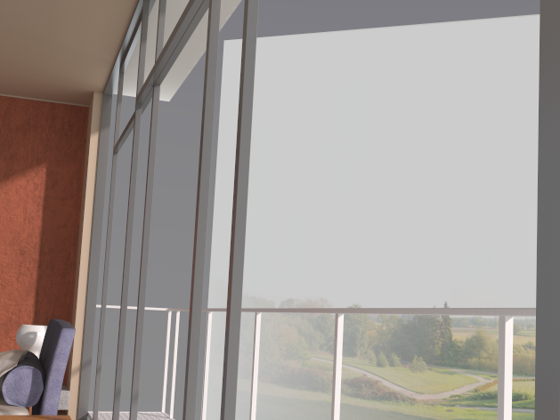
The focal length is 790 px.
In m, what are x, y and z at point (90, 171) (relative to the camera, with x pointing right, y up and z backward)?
(-1.83, 0.37, -7.74)

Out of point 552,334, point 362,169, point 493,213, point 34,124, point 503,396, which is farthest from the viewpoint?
point 362,169

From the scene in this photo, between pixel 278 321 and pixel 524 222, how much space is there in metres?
8.13

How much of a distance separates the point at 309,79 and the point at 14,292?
1878cm

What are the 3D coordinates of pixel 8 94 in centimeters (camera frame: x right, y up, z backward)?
(-274, 117, -814)

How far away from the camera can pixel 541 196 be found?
966mm

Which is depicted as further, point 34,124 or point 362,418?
point 362,418

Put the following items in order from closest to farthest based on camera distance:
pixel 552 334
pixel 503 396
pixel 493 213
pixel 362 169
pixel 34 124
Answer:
pixel 552 334 < pixel 503 396 < pixel 34 124 < pixel 493 213 < pixel 362 169

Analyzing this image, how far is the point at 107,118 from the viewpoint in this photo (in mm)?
7818

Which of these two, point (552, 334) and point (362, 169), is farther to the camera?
point (362, 169)

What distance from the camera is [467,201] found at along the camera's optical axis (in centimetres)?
2318

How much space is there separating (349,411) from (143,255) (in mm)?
20038

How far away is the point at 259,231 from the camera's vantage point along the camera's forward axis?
2553 cm

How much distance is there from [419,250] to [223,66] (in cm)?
925

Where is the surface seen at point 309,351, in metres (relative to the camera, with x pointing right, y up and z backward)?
(0.91, -4.39, -24.31)

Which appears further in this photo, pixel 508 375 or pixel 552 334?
pixel 508 375

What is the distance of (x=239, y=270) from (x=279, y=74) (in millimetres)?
24001

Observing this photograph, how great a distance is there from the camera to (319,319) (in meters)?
24.3

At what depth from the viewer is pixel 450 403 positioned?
73.8 feet

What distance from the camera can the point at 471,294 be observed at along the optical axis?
2275 centimetres

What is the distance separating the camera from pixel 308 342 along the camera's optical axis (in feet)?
79.9

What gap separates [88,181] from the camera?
25.3 ft

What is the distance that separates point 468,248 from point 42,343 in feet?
62.2
